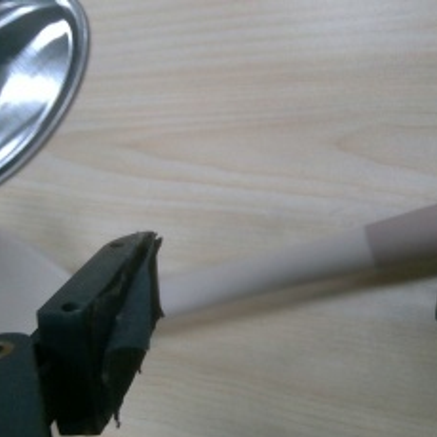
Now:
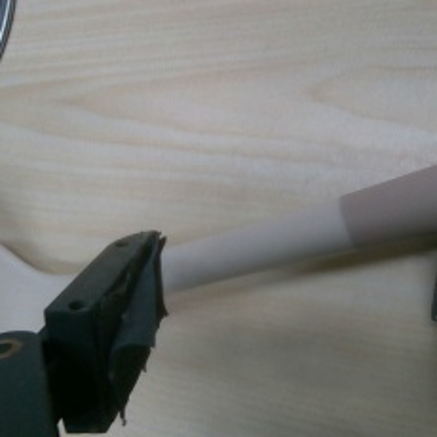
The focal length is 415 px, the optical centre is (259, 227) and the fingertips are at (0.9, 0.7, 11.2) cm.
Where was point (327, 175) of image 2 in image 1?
[349, 209]
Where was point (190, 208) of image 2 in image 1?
[230, 234]
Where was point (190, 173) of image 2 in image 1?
[231, 206]
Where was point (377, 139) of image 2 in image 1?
[391, 181]
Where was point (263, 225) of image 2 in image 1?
[296, 244]
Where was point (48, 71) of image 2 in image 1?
[111, 120]
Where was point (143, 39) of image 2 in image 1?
[194, 98]
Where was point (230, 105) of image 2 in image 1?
[267, 151]
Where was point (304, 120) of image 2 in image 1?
[330, 165]
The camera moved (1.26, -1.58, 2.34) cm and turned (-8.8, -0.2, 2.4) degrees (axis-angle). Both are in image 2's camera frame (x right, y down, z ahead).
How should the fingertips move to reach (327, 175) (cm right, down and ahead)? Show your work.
Same point in image 1: (349, 209)
Lens distortion: small
Without the rotation = (349, 209) rotated by (8.8, 0.2, -2.4) degrees = (350, 140)
Shift in y = 140 - 175 = -35 px
Pixels from centre = 140 - 227 = -87 px
Depth = (focal length * move down - pixels from centre * move ahead) / shift = (415 * (-1.58) - (-87) * 2.34) / (-35) = (-655.7 - (-203.58)) / (-35) = -452.12 / (-35) = 12.9 cm
Right of the camera = (x - centre x) * depth / focal length = (327 - 259) * 12.9 / 415 = 2.1 cm
Down from the camera = (y - centre y) * depth / focal length = (175 - 227) * 12.9 / 415 = -1.6 cm
Offset = (right, down, depth) - fingertips = (2.1, -1.6, 12.9) - (0.9, 0.7, 11.2) = (1.2, -2.3, 1.7) cm
Between the fingers? no
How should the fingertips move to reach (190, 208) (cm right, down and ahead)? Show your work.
Same point in image 1: (230, 234)
Lens distortion: small
Without the rotation = (230, 234) rotated by (8.8, 0.2, -2.4) degrees = (230, 171)
Shift in x = 230 - 190 = 40 px
Pixels from centre = 230 - 259 = -29 px
Depth = (focal length * move right - pixels from centre * move ahead) / shift = (415 * 1.26 - (-29) * 2.34) / 40 = (522.9 - (-67.86)) / 40 = 590.76 / 40 = 14.8 cm
Right of the camera = (x - centre x) * depth / focal length = (190 - 259) * 14.8 / 415 = -2.5 cm
Down from the camera = (y - centre y) * depth / focal length = (208 - 227) * 14.8 / 415 = -0.7 cm
Offset = (right, down, depth) - fingertips = (-2.5, -0.7, 14.8) - (0.9, 0.7, 11.2) = (-3.4, -1.4, 3.6) cm
Between the fingers? no
